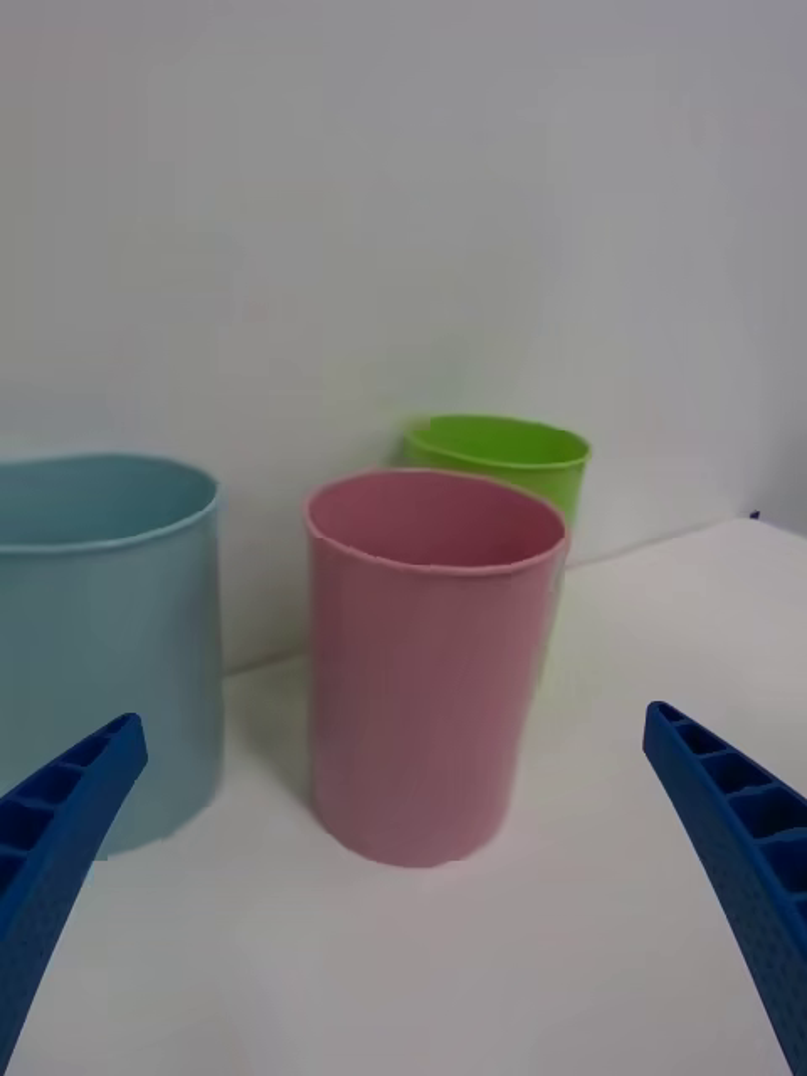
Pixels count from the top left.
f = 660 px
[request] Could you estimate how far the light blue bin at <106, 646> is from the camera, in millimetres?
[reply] roughly 368 millimetres
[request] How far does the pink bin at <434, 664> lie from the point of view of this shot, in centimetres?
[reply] roughly 36.6 centimetres
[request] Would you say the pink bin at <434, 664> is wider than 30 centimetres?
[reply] no
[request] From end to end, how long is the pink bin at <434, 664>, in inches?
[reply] roughly 10.6 inches
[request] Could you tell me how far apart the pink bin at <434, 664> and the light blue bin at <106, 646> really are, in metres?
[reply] roughly 0.183 metres
